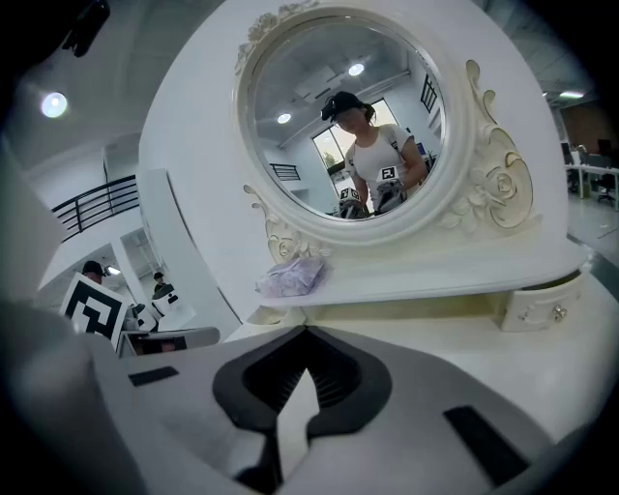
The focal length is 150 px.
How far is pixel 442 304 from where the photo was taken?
0.718 ft

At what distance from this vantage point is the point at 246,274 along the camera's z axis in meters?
0.655

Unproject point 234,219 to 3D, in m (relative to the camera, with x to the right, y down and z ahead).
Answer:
(-0.289, -0.132, 0.523)

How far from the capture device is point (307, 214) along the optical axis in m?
0.348

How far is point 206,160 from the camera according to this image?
18.64 inches

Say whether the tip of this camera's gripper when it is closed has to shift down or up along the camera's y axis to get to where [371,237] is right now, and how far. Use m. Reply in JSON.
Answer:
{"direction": "up", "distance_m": 0.087}

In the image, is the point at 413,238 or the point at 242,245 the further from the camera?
the point at 242,245

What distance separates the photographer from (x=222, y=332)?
38.69 inches

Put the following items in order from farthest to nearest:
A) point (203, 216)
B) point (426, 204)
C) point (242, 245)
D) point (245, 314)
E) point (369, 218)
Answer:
point (245, 314) > point (203, 216) > point (242, 245) > point (369, 218) > point (426, 204)

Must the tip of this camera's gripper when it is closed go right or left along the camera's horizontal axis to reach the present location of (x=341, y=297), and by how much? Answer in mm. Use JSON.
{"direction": "right", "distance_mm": 67}

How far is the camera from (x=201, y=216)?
0.680 meters

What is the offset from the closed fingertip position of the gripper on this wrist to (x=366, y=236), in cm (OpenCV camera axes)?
(12.4, -8.9, 18.1)

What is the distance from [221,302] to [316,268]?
3.409 feet

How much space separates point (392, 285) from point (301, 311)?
224 mm

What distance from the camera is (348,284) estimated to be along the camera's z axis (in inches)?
11.29

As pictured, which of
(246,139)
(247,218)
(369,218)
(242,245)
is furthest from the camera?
(242,245)

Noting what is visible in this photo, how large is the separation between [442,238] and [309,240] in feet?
0.978

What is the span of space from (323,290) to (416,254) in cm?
20.7

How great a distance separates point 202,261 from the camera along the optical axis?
96.6 centimetres

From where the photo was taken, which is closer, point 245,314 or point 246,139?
point 246,139

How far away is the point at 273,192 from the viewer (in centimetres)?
36.1

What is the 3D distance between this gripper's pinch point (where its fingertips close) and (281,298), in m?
0.261

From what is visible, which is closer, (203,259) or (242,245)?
(242,245)

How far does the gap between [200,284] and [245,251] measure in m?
0.686

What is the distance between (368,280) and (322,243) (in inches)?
5.86

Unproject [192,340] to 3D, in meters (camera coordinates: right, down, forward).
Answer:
(-0.136, 0.101, 0.129)

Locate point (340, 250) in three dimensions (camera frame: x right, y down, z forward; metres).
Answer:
(0.076, -0.007, 0.347)
